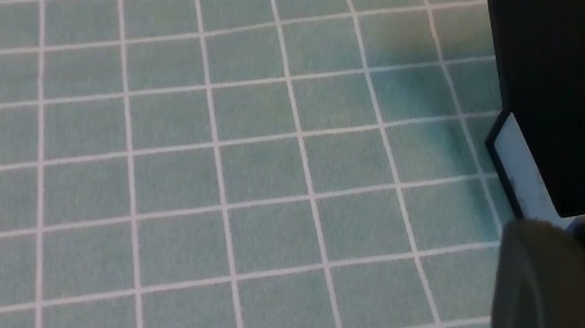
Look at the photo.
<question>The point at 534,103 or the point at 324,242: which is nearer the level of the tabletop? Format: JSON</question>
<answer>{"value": "point at 324,242"}</answer>
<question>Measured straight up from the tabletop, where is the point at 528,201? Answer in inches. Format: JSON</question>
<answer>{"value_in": 0.7}</answer>
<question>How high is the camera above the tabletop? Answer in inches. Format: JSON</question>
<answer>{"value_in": 14.5}</answer>
